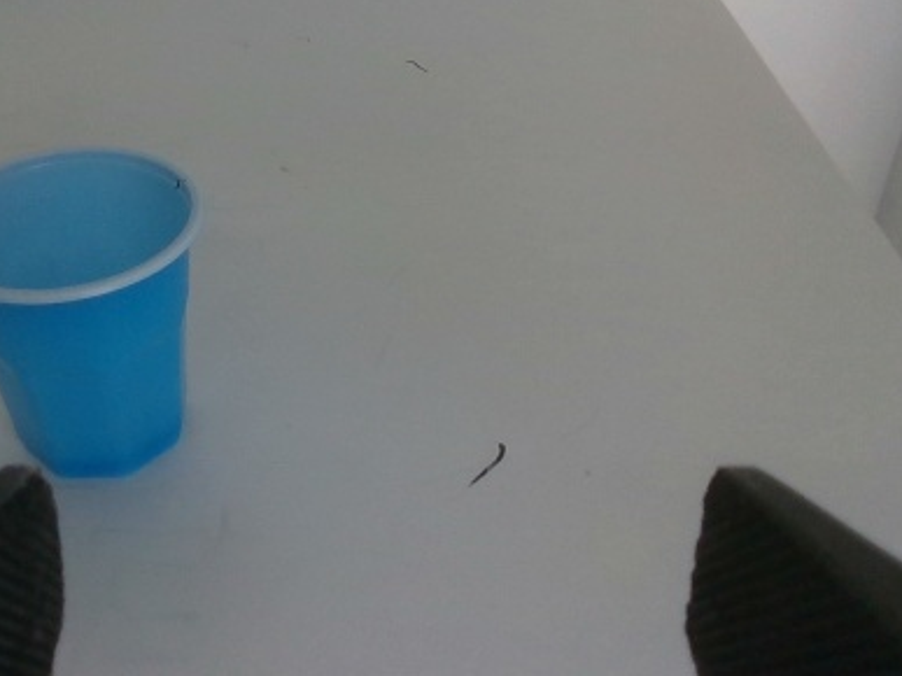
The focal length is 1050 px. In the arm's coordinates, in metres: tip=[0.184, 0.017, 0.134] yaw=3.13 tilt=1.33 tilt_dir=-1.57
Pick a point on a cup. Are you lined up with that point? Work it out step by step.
Cup: pixel (59, 236)
Where the gripper would land if lowered straight down: below the image
Error right in the image ≈ -0.092 m
Error up in the image ≈ 0.186 m
Image right, in the arm's axes = (cos(yaw), sin(yaw)) = (cos(3.13), sin(3.13)) = (-1.000, 0.012)
Image up, in the arm's axes = (-sin(yaw), cos(yaw)) = (-0.012, -1.000)
Move = error right × image right + error up × image up = -0.092 × (-1.000, 0.012) + 0.186 × (-0.012, -1.000) = (0.090, -0.187) m
Goal = tip + move = (0.184, 0.017) + (0.090, -0.187) = (0.274, -0.170) m
Distance to move = √(0.090² + (-0.187)²) = 0.208 m
Lined up (within 0.02 m)? 0.208 ≥ 0.02, so no
